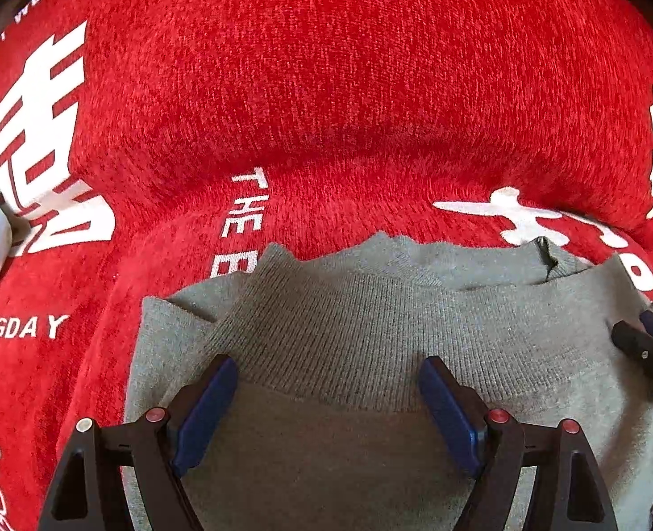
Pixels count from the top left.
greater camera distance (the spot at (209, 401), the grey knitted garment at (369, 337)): the grey knitted garment at (369, 337)
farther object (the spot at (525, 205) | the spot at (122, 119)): the spot at (525, 205)
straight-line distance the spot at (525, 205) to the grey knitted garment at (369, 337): 25 cm
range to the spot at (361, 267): 16 cm
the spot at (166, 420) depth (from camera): 6 cm
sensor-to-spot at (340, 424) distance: 9 cm
